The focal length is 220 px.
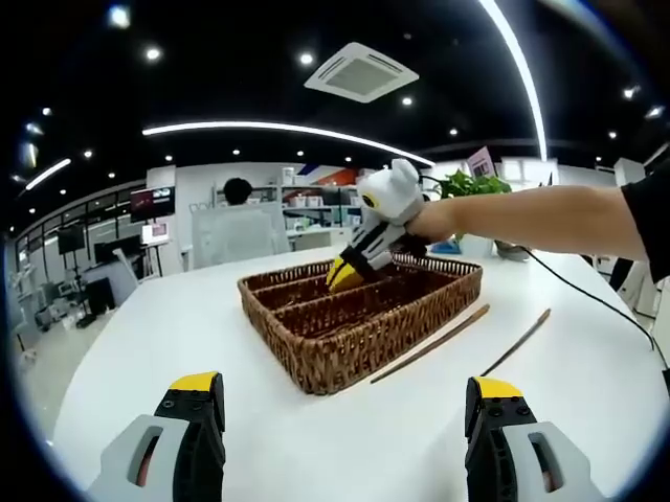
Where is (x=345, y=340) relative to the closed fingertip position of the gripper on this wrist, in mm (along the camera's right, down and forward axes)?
(2, 1, 34)

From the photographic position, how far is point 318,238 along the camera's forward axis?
3.185 m

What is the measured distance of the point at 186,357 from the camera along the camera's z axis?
0.193m

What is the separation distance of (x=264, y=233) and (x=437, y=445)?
1.017m

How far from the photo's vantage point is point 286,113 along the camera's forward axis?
2.685m

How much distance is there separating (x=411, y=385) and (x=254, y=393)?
13.3cm

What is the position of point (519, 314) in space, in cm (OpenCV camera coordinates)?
(26.1, 6.5, 25.2)

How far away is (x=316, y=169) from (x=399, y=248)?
5302 millimetres

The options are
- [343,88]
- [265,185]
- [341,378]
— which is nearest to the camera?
[341,378]

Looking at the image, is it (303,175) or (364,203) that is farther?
(303,175)

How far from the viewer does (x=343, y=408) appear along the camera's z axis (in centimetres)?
14.3

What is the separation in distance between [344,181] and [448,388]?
5.596 meters

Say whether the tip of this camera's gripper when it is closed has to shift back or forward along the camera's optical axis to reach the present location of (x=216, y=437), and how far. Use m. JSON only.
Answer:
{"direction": "back", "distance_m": 0.068}

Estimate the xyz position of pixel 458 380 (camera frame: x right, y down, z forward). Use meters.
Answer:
(0.097, 0.095, 0.158)

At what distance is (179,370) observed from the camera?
166mm

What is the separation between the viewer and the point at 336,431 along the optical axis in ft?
0.396

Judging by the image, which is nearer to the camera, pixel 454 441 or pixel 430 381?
pixel 454 441

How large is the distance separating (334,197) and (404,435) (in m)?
4.405

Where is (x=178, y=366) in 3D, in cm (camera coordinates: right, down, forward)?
(-18.3, 10.4, 17.3)

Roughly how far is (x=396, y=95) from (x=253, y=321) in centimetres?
333.3

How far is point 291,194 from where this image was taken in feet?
15.183

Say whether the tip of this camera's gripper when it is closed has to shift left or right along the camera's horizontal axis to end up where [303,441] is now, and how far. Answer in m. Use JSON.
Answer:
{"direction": "left", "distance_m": 0.025}

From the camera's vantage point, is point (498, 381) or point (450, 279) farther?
point (450, 279)

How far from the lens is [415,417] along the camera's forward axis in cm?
12.7

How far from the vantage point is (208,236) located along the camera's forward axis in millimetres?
835

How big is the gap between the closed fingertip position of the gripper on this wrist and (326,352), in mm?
29

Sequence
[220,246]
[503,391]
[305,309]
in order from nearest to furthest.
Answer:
[503,391] < [305,309] < [220,246]
